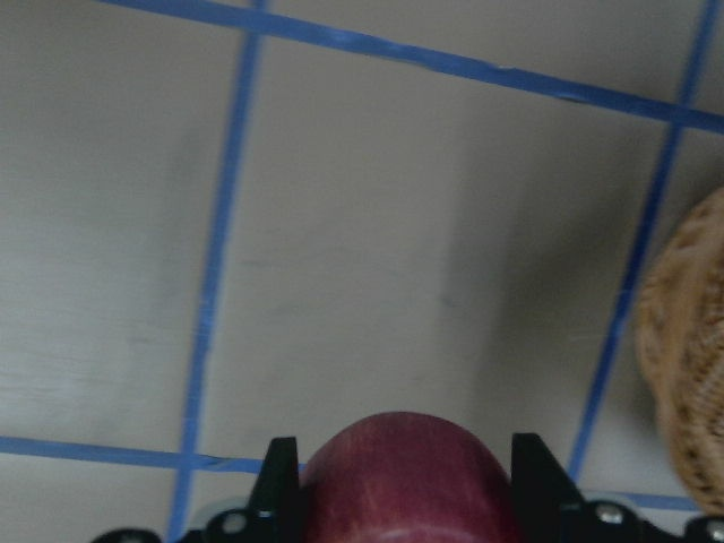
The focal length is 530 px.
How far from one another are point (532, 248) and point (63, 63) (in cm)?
25.7

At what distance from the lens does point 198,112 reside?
261 millimetres

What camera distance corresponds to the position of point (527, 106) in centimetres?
28.0

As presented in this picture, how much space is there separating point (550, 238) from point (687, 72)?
0.116 meters

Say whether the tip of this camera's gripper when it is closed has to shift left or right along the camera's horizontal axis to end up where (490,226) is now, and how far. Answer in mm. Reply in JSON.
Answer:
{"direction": "right", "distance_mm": 58}

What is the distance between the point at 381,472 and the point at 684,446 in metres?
0.196

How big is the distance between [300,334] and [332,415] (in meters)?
0.053

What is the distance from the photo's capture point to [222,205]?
0.272m

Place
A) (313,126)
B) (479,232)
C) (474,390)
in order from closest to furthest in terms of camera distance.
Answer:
(313,126), (479,232), (474,390)

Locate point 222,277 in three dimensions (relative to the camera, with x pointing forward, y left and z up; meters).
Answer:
(0.280, 0.076, -0.003)

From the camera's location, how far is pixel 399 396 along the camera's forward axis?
1.009 feet

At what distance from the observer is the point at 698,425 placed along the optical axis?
0.813ft

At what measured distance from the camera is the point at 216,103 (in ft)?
0.856

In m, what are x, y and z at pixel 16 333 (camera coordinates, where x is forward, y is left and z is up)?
(0.273, 0.182, -0.032)

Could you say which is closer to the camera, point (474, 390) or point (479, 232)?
point (479, 232)

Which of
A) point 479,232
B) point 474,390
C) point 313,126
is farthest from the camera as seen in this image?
point 474,390

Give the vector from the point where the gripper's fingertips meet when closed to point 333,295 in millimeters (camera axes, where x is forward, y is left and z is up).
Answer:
(130, 29, 44)

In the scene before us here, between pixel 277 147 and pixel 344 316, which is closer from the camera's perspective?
pixel 277 147

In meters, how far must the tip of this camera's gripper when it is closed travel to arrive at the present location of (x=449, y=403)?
0.159

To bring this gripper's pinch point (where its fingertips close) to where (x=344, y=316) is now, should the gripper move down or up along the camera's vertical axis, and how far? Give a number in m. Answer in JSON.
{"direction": "up", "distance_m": 0.033}

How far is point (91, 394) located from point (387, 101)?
0.731 ft

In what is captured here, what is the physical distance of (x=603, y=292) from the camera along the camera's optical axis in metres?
0.309

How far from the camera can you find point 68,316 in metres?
0.275

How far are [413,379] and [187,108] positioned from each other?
19.0 cm

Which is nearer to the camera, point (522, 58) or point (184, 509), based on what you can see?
point (522, 58)

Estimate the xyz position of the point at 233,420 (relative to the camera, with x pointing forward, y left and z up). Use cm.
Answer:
(29.8, 7.4, -8.4)

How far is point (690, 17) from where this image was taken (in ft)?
0.920
